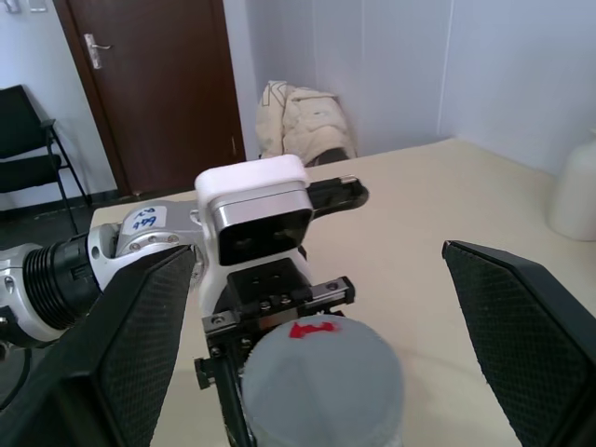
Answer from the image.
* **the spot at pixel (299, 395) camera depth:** 9.0 centimeters.
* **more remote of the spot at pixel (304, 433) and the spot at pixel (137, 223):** The spot at pixel (137, 223).
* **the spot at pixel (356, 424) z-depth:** 8.3 centimeters.
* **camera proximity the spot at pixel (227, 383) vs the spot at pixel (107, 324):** The spot at pixel (107, 324).
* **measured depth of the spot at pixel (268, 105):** 124.7 centimeters.
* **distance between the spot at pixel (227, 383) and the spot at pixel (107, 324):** 10.3 centimeters.
